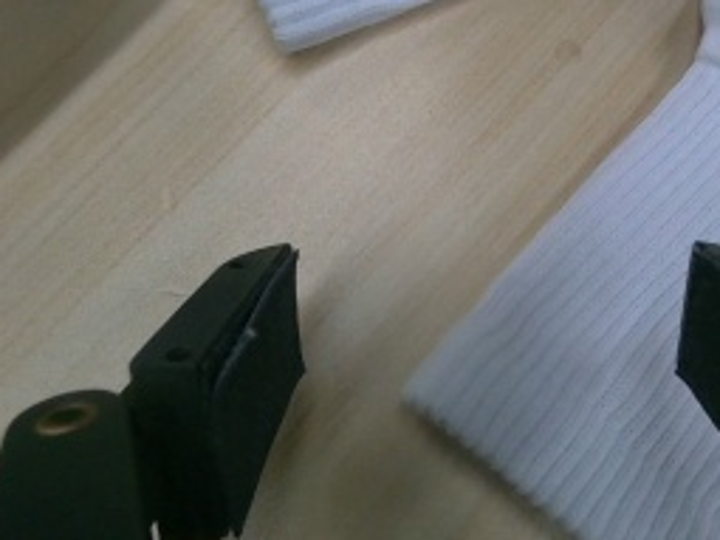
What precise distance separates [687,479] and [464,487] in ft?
0.152

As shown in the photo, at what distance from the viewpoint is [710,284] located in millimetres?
83

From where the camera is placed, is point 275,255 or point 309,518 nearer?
point 275,255

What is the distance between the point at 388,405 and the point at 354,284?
0.081ft

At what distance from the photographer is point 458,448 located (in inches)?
4.71

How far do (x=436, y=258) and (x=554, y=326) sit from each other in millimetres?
28

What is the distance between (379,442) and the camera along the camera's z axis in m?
0.119

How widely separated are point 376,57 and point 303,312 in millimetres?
58

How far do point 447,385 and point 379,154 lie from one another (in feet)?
0.164

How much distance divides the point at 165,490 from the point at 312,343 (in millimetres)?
55

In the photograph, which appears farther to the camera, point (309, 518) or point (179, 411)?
point (309, 518)

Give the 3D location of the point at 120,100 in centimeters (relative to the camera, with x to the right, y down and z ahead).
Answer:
(-4.8, -3.5, 13.0)

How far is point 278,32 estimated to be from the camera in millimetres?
134

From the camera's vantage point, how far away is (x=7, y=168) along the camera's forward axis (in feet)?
0.416

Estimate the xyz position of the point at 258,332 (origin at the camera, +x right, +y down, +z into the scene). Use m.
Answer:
(-0.013, 0.008, 0.080)

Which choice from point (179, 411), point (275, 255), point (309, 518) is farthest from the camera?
point (309, 518)

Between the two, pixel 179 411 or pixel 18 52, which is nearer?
pixel 179 411

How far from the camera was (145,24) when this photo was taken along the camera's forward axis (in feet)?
0.437

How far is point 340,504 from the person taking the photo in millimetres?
117

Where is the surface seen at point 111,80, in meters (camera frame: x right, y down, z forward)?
(-0.050, -0.039, 0.131)

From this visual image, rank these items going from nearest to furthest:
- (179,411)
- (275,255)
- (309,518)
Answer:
1. (179,411)
2. (275,255)
3. (309,518)

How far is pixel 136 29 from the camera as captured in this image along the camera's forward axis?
0.133 metres

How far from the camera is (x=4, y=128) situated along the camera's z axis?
5.05 inches
